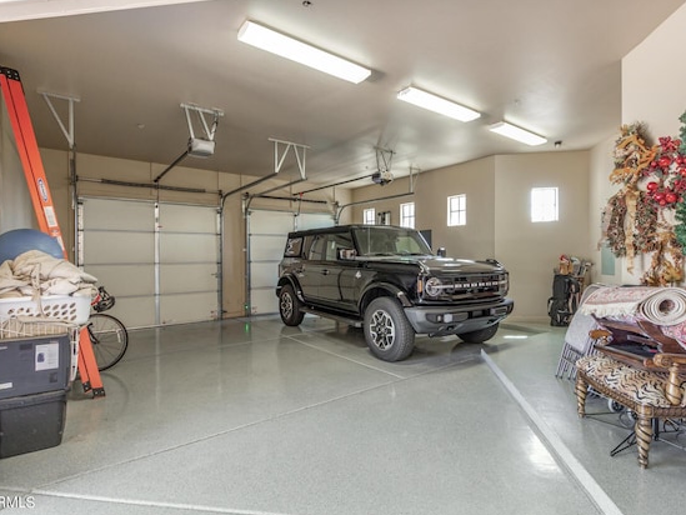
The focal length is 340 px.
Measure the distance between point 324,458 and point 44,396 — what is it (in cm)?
194

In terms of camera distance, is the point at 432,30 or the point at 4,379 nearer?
the point at 4,379

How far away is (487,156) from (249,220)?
5473 mm

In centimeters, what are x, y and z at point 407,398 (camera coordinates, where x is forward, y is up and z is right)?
(314, -129, 60)

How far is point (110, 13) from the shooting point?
2.69 m

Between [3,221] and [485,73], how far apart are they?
5282mm

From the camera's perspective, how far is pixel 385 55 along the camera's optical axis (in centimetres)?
328

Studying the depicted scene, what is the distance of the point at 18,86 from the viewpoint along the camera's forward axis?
315 centimetres

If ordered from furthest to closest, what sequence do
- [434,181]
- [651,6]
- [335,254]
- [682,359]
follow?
[434,181], [335,254], [651,6], [682,359]

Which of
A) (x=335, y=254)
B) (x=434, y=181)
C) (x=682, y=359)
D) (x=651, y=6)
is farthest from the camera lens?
(x=434, y=181)

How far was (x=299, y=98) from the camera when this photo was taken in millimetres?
4188

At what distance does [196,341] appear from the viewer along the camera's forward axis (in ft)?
18.2

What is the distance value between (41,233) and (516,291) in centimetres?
716

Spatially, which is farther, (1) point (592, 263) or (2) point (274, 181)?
(2) point (274, 181)

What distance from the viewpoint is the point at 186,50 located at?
321cm

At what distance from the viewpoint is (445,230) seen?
7892 mm

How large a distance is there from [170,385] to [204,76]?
324 cm

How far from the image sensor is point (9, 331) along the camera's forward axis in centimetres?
237

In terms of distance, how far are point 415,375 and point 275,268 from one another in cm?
565

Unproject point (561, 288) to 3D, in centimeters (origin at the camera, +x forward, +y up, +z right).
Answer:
(602, -55, 386)

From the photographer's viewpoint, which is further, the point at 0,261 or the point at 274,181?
the point at 274,181

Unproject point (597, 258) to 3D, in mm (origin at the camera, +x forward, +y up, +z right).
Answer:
(6070, -16, 4537)

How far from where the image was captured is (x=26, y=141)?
3.18m
